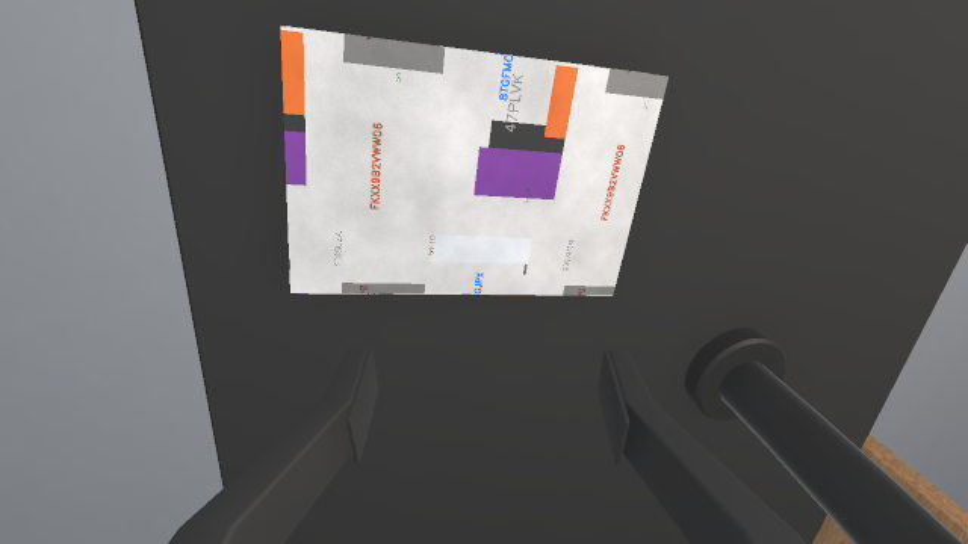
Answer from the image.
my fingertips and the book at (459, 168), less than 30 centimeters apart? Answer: yes
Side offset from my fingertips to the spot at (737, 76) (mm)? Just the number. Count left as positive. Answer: -170
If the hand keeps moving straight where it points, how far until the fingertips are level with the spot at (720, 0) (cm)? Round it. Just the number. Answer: 27
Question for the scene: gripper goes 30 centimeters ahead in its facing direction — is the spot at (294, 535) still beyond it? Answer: no
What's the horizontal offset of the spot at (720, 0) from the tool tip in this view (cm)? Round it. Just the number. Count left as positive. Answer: -15
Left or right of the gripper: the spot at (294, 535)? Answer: left
